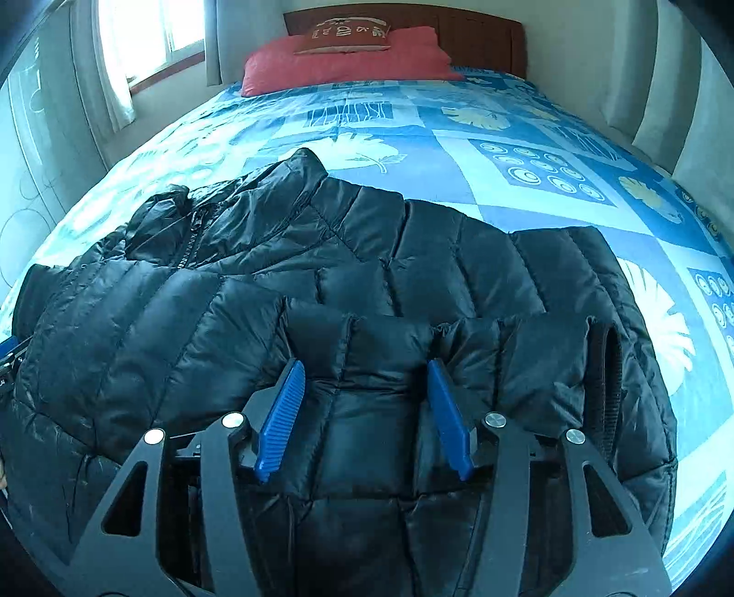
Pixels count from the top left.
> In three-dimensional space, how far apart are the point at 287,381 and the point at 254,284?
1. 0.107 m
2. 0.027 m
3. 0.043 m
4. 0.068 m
4
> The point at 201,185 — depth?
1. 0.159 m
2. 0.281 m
2
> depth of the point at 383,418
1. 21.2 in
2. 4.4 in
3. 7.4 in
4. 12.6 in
2
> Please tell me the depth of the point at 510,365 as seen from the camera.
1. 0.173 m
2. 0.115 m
2
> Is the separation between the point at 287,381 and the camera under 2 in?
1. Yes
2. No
2
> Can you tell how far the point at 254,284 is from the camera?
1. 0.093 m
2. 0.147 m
2
